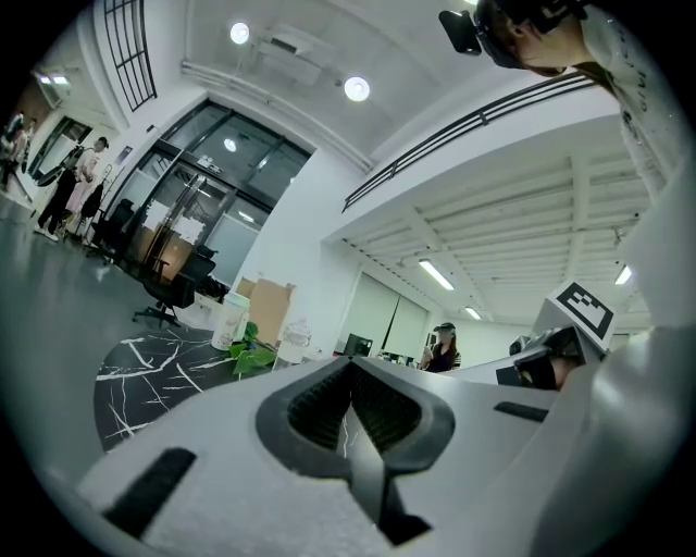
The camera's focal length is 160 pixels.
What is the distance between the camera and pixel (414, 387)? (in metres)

0.065 m

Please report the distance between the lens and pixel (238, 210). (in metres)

2.864 m

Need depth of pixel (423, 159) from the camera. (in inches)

61.7 in

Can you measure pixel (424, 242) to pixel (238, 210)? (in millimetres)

3571 mm

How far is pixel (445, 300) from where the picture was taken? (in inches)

189.9 in

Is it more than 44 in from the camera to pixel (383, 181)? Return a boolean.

true

